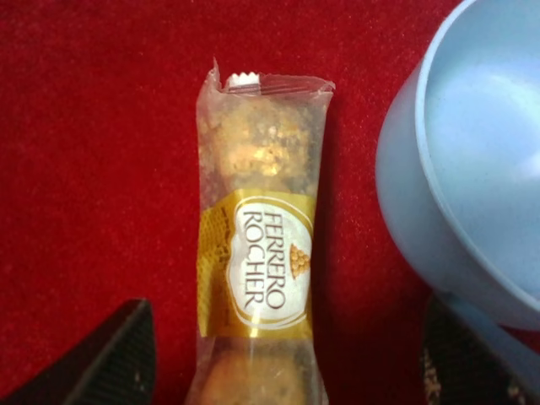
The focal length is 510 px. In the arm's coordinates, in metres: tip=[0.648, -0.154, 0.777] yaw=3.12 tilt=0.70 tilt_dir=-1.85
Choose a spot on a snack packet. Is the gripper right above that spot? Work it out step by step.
Snack packet: pixel (256, 254)
Spot straight below the gripper: (271, 332)
Gap right in the picture ~ -0.004 m
Gap up in the picture ~ 0.022 m
Picture right, in the arm's axes = (cos(yaw), sin(yaw)) = (cos(3.12), sin(3.12)) = (-1.000, 0.022)
Picture up, in the arm's axes = (-sin(yaw), cos(yaw)) = (-0.022, -1.000)
Move = gap right * picture right + gap up * picture up = -0.004 * (-1.000, 0.022) + 0.022 * (-0.022, -1.000) = (0.004, -0.022) m
New position = tip + move = (0.648, -0.154) + (0.004, -0.022) = (0.652, -0.176) m
Distance to move = sqrt(0.004**2 + (-0.022)**2) = 0.022 m
Lined up (within 0.02 m)? 0.022 >= 0.02, so no
